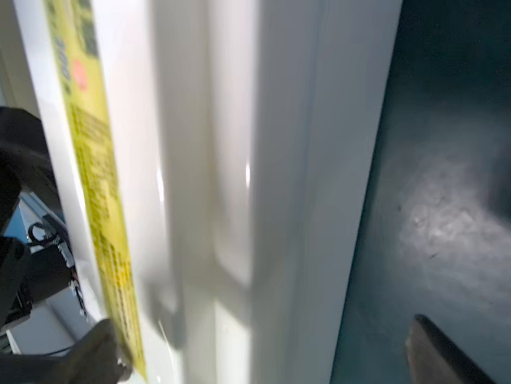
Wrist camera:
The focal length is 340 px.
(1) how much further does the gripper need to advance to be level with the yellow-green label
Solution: In the gripper's forward direction, the gap from the tips to the yellow-green label measures 23 mm.
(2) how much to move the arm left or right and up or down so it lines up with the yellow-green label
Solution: You point straight at the yellow-green label after moving 44 mm to the left and 56 mm up.
